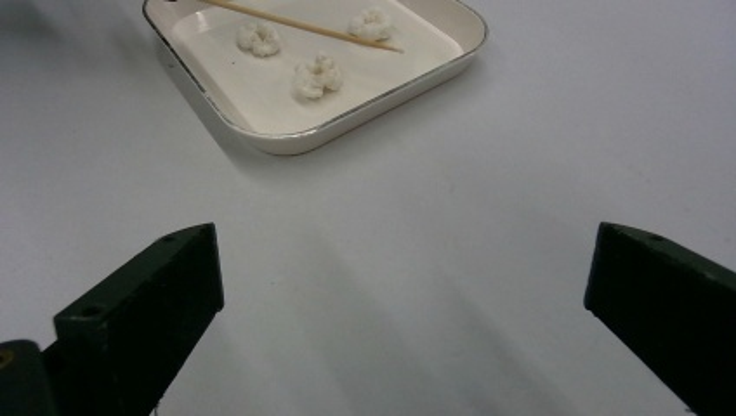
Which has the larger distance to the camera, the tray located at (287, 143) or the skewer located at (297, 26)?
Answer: skewer
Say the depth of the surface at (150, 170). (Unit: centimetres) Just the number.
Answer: 16
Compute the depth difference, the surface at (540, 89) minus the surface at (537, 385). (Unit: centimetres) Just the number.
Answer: 8
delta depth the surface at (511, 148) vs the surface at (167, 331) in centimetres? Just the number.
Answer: 11
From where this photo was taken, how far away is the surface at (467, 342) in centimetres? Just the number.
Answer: 13
